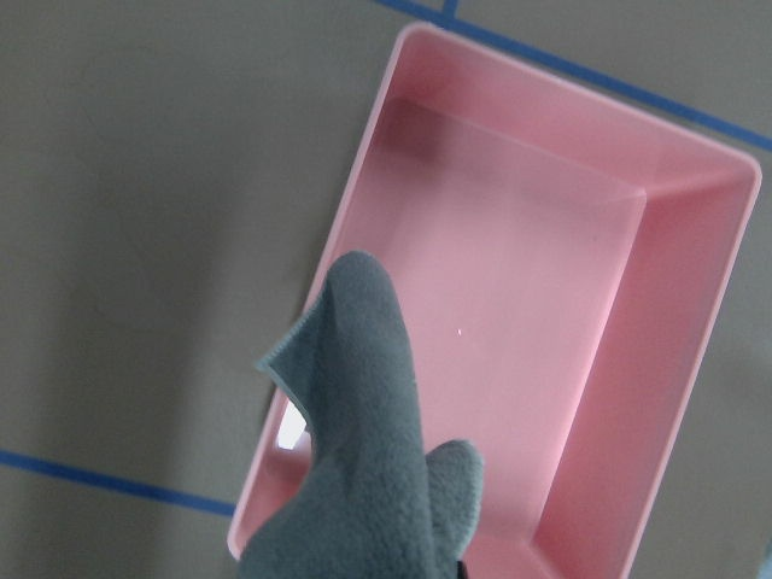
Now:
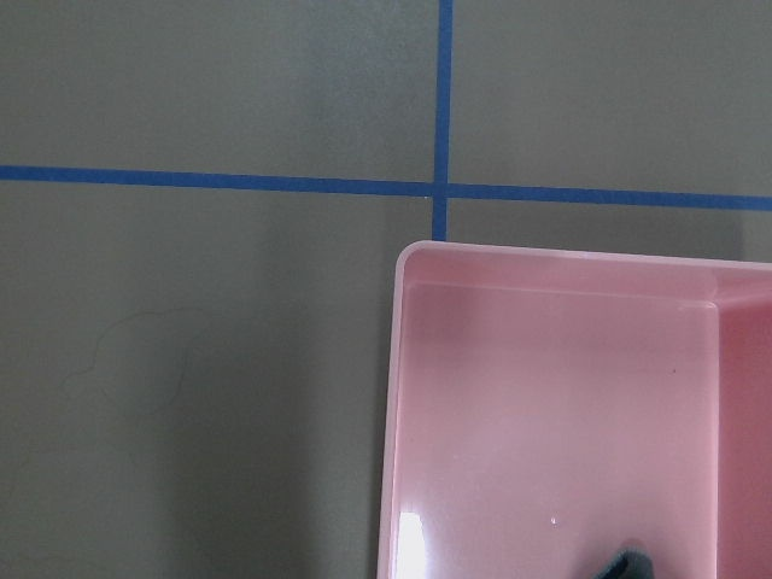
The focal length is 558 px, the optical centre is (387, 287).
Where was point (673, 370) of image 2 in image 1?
[594, 238]
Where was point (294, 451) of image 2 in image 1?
[253, 213]
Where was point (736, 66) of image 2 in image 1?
out of view
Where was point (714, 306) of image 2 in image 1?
[644, 194]
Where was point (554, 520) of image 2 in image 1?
[460, 331]
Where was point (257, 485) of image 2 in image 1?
[212, 233]
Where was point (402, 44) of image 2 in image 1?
out of view
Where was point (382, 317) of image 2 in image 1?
[362, 118]
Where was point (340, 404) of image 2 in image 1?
[304, 184]
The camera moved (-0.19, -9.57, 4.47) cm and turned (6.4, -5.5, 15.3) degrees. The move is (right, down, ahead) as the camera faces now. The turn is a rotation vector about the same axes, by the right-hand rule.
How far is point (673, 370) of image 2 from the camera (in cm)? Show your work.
Same point in image 1: (594, 238)
Lens distortion: small
Corrected for the turn = (594, 238) rotated by (-6.4, 5.5, -15.3) degrees = (642, 237)
Disparity in y = 237 - 370 = -133 px
Pixels from centre = 237 - 287 = -50 px
Depth = (focal length * move down - pixels from centre * move ahead) / disparity = (558 * (-9.57) - (-50) * 4.47) / (-133) = (-5340.06 - (-223.5)) / (-133) = -5116.56 / (-133) = 38.5 cm
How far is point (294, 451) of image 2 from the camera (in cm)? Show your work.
Same point in image 1: (253, 213)
Lens distortion: small
Corrected for the turn = (253, 213) rotated by (-6.4, 5.5, -15.3) degrees = (302, 306)
Disparity in y = 306 - 451 = -145 px
Pixels from centre = 306 - 287 = 19 px
Depth = (focal length * move down - pixels from centre * move ahead) / disparity = (558 * (-9.57) - 19 * 4.47) / (-145) = (-5340.06 - 84.93) / (-145) = -5424.99 / (-145) = 37.4 cm
